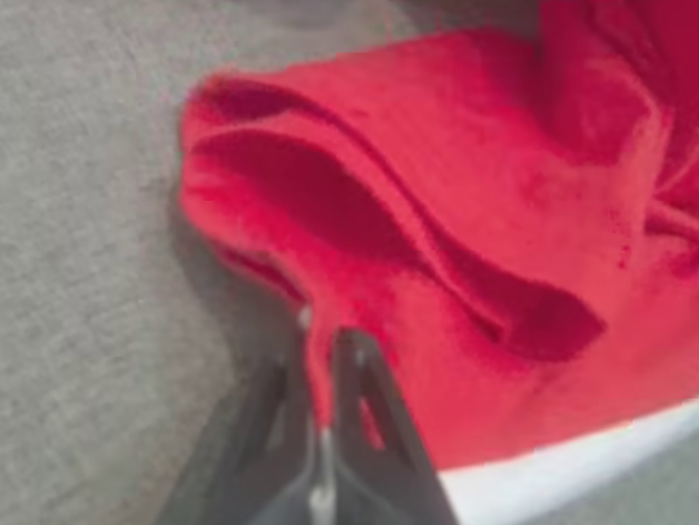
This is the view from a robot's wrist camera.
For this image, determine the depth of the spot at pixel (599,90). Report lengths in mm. 147 mm
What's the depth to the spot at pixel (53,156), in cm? 13 cm
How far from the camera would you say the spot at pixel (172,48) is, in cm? 14 cm
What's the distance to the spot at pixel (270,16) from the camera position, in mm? 153 mm
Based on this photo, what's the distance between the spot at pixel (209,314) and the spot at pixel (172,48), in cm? 5 cm
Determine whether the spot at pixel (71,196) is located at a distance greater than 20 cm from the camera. nope
